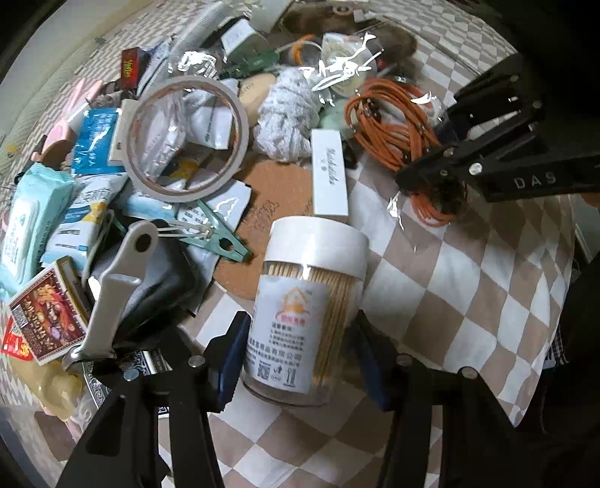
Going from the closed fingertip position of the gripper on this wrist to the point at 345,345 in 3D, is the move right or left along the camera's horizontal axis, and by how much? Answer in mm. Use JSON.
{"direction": "right", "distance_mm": 22}

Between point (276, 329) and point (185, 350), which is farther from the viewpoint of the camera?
point (185, 350)

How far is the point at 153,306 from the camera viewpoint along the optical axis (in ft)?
0.380

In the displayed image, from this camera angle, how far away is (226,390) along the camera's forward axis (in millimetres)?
72

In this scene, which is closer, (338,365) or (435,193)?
(338,365)

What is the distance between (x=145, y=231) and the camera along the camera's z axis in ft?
0.279

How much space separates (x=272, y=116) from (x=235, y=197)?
0.188ft

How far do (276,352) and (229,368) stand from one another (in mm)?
20

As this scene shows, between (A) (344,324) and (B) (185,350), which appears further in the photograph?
(B) (185,350)

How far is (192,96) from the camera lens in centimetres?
11.5

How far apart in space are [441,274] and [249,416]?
0.160 meters

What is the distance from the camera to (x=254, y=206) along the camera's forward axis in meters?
0.141

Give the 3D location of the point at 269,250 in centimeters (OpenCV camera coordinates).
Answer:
(-1.3, -0.3, 10.2)

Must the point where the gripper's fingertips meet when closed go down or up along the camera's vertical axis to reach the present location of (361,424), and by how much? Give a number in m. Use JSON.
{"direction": "down", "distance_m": 0.075}

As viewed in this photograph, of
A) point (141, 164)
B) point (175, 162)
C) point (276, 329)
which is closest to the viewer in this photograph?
point (276, 329)

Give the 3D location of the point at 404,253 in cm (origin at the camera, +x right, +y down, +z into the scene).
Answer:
(6.8, -0.2, 13.7)

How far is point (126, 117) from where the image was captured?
11.4 cm

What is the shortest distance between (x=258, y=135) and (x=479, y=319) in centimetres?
19.8

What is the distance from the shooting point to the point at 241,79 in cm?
13.8

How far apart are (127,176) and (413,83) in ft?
0.909

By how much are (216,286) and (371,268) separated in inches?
3.92

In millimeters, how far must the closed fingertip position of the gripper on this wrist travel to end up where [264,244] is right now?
47

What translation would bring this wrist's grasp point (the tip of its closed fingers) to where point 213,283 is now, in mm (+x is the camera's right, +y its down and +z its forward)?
(-55, -17, 12)

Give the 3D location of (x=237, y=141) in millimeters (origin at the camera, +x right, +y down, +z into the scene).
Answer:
(-39, -73, 131)

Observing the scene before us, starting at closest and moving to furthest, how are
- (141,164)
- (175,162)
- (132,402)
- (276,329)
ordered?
1. (132,402)
2. (276,329)
3. (141,164)
4. (175,162)

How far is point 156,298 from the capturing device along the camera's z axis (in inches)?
4.58

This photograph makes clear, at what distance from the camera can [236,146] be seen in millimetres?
132
